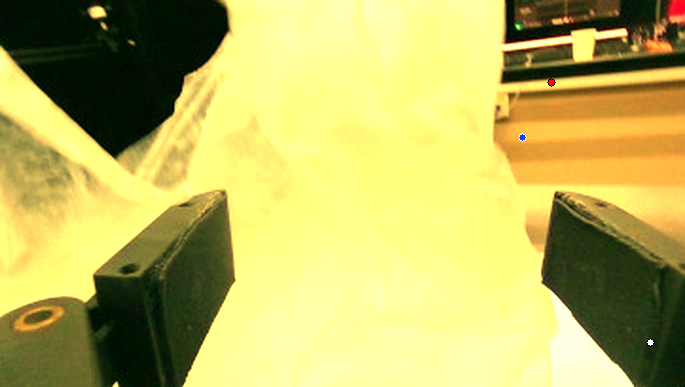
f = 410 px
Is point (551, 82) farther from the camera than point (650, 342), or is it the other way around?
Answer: Point (551, 82) is the farther one.
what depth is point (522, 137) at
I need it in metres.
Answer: Maybe 1.42 m.
